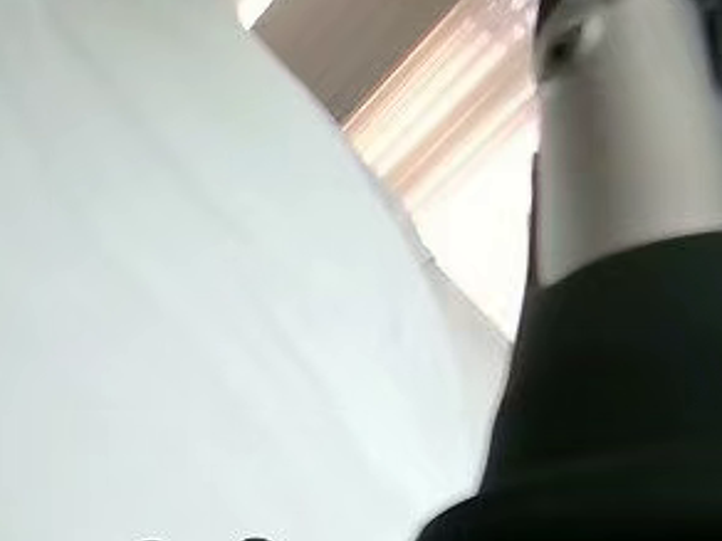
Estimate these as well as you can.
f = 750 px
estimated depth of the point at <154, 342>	0.44 m
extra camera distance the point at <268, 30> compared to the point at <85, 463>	2.85 m
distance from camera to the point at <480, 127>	3.37 m
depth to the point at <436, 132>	3.43 m
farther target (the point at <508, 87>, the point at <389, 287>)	the point at <508, 87>
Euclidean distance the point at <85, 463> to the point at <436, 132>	3.19 m
